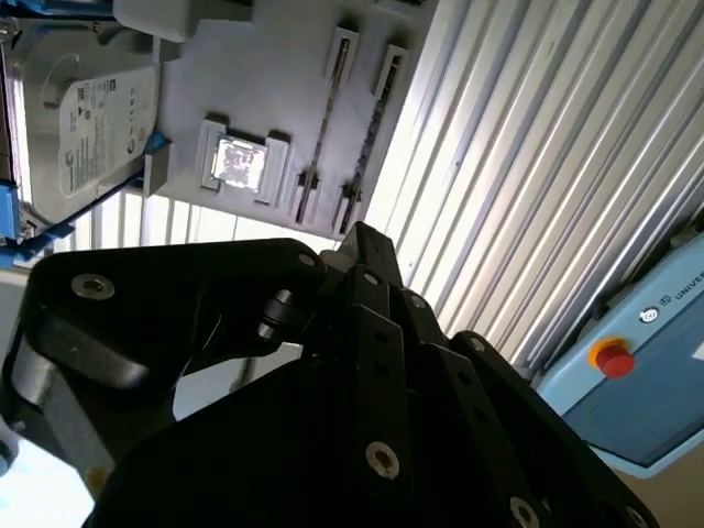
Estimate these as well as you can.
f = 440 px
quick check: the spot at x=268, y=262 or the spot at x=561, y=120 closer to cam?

the spot at x=268, y=262

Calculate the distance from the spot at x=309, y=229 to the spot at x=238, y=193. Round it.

roughly 6 centimeters

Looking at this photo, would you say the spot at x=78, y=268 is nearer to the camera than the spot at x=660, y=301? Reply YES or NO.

YES

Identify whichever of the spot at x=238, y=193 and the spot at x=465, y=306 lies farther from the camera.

the spot at x=465, y=306

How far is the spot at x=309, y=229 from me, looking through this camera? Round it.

roughly 37 centimeters

